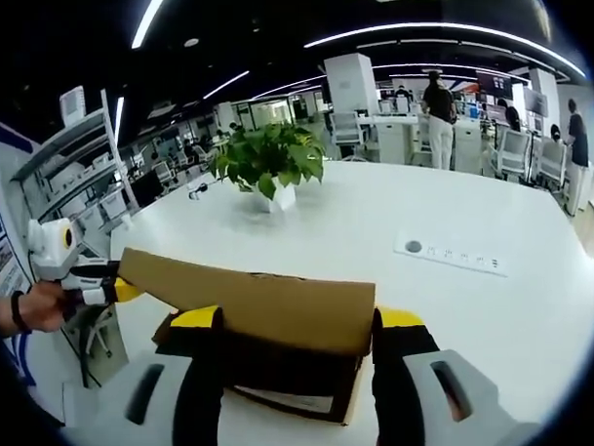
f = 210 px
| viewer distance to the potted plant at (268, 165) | 0.57 metres |
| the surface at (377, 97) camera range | 4.60 metres |
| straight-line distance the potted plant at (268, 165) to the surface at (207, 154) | 5.44 metres |
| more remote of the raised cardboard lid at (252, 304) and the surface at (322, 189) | the surface at (322, 189) |
